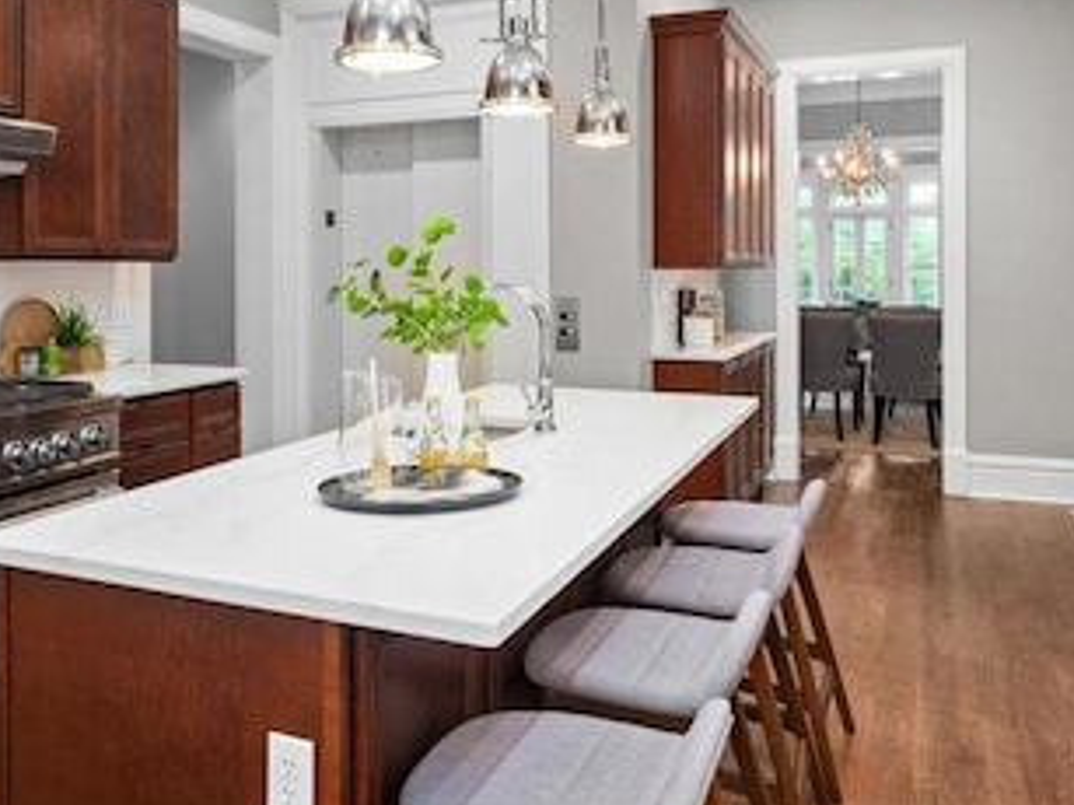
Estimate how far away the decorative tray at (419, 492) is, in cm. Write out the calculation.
Edge pixels: (317, 494), (519, 491)
Actual size ≈ 38.6 cm
Apparent size = √((519 − 317)² + (494 − 491)²) = 202 px
Focal length ≈ 1040 px
Depth = focal length × actual size / apparent size = 1040 × 38.6 / 202 = 198.7 cm
